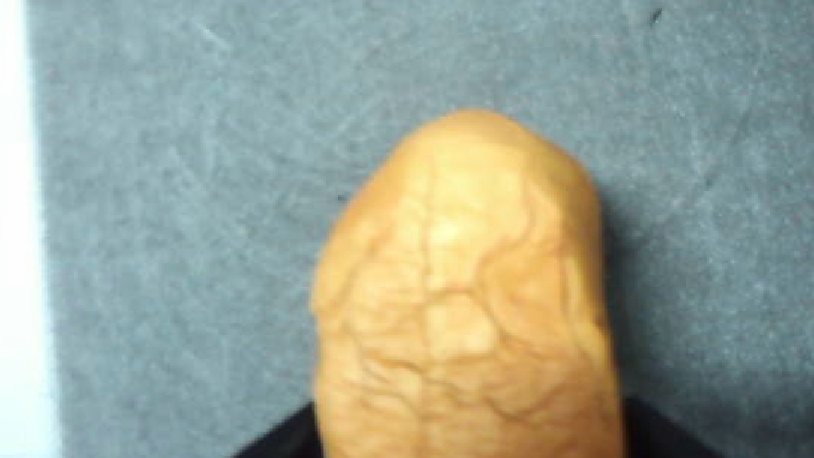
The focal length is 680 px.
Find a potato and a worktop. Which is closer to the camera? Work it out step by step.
Potato: pixel (466, 382), depth ≈ 9.3 cm
Worktop: pixel (760, 128), depth ≈ 14.8 cm
Depths: 9.3 < 14.8
Answer: potato
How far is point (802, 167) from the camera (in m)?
0.146
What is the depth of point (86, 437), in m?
0.146
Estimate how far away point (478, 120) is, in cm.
10.7
